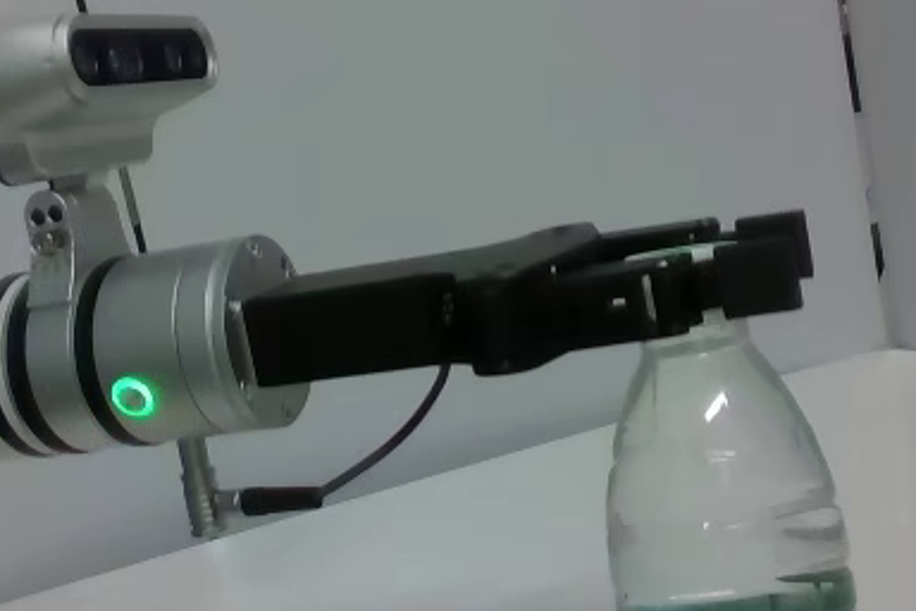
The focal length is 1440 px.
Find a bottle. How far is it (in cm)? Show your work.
Pixel: (723, 526)
Edges: (618, 595), (845, 564)
Apparent size = sqrt((845 - 618)^2 + (595 - 564)^2) = 229 px
Actual size: about 5.4 cm
Distance = focal length * actual size / apparent size = 1440 * 5.4 / 229 = 34.0 cm
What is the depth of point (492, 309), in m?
0.36
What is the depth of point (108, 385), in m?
0.41
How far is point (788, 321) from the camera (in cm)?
82.1
